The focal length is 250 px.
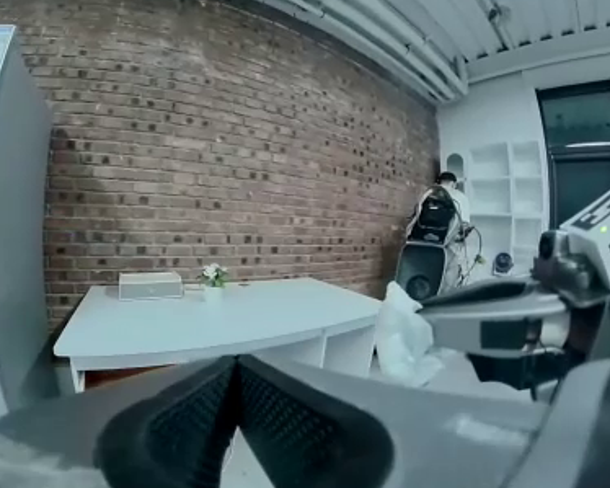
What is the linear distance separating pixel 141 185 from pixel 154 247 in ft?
0.96

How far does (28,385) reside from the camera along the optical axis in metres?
0.39

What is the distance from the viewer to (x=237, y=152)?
118.0 cm

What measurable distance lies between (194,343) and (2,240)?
0.59 m

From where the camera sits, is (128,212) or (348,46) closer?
(128,212)

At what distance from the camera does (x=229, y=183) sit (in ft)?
3.83

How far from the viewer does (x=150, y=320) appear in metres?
0.63

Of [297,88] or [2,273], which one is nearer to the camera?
[2,273]

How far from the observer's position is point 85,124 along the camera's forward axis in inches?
27.45

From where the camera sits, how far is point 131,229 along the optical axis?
885 mm

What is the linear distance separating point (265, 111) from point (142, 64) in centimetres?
69.5

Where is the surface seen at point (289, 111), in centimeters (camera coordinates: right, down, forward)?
(-5.9, -78.3, 137.1)

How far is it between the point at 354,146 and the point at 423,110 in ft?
4.59

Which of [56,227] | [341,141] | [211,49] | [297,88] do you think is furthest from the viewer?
[341,141]

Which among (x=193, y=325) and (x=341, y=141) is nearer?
(x=193, y=325)

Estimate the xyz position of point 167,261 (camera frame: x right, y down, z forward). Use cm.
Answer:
(-62.0, 9.1, 100.5)

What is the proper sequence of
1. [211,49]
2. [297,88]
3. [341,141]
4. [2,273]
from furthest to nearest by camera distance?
[341,141] > [297,88] > [211,49] > [2,273]

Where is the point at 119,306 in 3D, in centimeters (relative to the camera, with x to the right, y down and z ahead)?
(-61.5, 22.9, 67.3)

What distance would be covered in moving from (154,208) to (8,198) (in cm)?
61.6

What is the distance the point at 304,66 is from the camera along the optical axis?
1.43 meters

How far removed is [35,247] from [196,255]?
2.305ft

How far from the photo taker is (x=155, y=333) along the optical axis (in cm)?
56.8

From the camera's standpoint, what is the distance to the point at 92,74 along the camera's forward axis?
0.67 metres
